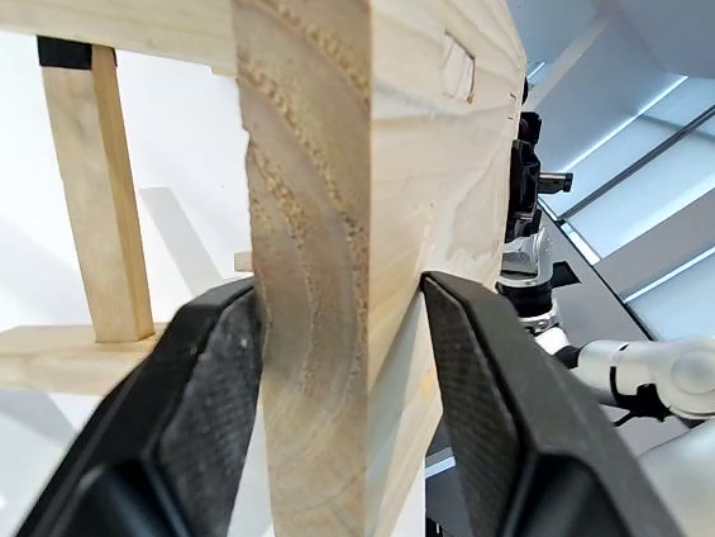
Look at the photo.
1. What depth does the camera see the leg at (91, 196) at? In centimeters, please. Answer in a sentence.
The leg at (91, 196) sits 16.5 cm from the camera.
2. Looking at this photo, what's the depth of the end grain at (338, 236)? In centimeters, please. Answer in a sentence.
The picture puts the end grain at (338, 236) at a depth of 7.7 cm.
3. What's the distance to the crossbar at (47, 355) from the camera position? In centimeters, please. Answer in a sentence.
Relative to the camera, the crossbar at (47, 355) sits at a depth of 17.0 cm.
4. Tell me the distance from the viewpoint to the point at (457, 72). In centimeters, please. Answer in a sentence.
As far as I can tell, the point at (457, 72) is 10.9 cm from the camera.
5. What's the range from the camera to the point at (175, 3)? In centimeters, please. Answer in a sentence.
The range from the camera to the point at (175, 3) is 13.0 cm.
